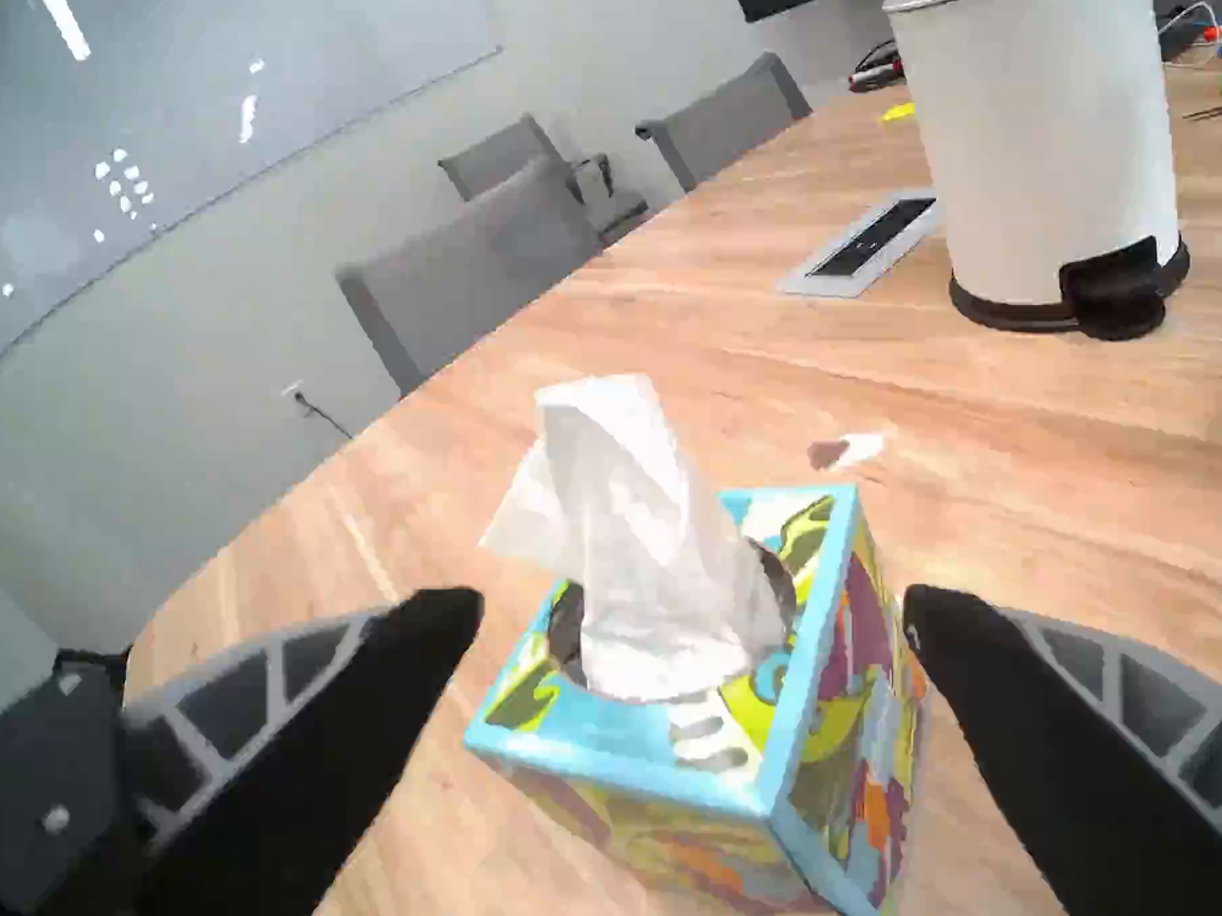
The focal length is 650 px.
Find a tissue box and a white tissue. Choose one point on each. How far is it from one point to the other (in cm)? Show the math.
Tissue box: pixel (762, 790), depth ≈ 15.0 cm
White tissue: pixel (607, 504), depth ≈ 17.8 cm
Gap across the image ≈ 7.7 cm
Depth gap = 17.8 - 15.0 = 2.8 cm
Total distance = √(gap across the image² + depth gap²) = √(7.7² + 2.8²) = 8.2 cm
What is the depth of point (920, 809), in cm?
24.6
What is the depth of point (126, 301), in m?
1.953
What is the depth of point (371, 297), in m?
1.122
